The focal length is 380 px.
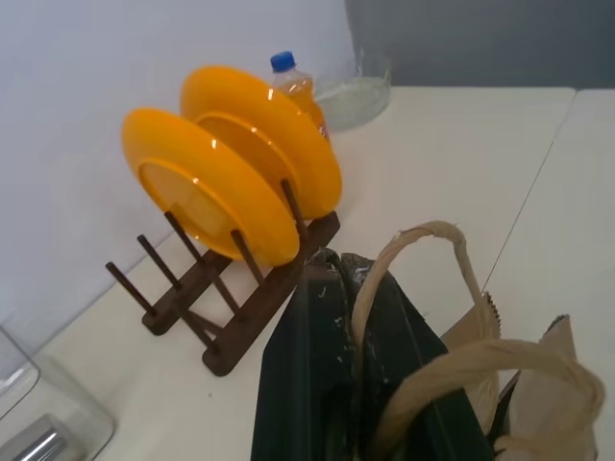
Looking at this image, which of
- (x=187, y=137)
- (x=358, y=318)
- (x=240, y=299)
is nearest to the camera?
(x=358, y=318)

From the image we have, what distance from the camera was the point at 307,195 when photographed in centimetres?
38.7

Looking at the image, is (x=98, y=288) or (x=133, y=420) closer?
(x=133, y=420)

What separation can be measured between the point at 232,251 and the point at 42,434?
0.21 metres

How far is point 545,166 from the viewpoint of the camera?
0.43 m

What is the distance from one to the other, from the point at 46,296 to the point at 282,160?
337mm

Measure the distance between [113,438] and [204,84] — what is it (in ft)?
1.04

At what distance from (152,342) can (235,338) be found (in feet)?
0.36

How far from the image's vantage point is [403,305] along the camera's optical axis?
0.226ft

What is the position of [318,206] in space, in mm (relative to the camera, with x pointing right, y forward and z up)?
(11, 393, 26)

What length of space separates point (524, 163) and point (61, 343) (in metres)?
0.56

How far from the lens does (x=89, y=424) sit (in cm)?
32.4

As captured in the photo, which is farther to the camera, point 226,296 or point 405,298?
point 226,296

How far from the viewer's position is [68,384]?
14.35 inches

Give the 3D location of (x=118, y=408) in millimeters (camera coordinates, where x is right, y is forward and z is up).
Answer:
(-169, 339, -158)

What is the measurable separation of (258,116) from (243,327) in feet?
0.61

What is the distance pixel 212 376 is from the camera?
334 millimetres

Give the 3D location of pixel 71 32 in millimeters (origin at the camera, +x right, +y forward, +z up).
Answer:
(-266, 426, 226)

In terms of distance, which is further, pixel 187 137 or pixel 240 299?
pixel 240 299

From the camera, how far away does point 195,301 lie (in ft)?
1.34

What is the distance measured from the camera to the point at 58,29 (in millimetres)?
415

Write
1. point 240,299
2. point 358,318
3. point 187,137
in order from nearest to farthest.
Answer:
point 358,318 → point 187,137 → point 240,299

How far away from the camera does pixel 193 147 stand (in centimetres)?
28.4
